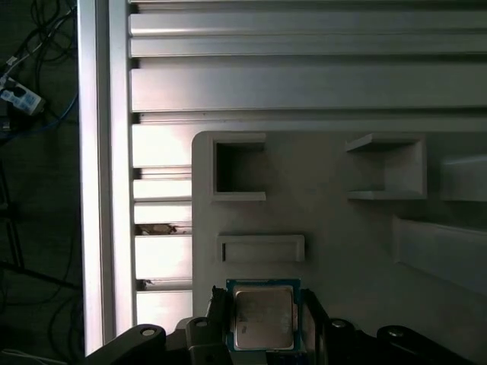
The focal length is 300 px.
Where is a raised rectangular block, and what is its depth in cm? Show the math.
Position in the image: (260, 248)
Edge pixels: (218, 248), (304, 248)
Size in the image = 304 − 218 = 86 px
Actual size ≈ 5.7 cm
Distance from the camera = focal length × actual size ÷ size in the image = 300 × 5.7 ÷ 86 = 19.9 cm
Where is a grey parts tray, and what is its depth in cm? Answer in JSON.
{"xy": [342, 252], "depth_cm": 21.0}
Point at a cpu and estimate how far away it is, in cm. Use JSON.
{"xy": [262, 320], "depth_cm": 14.7}
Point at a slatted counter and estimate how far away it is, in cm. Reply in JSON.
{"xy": [304, 76], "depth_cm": 21.7}
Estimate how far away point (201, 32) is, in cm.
21.6
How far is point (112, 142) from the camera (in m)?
0.214
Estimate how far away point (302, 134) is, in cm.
21.0
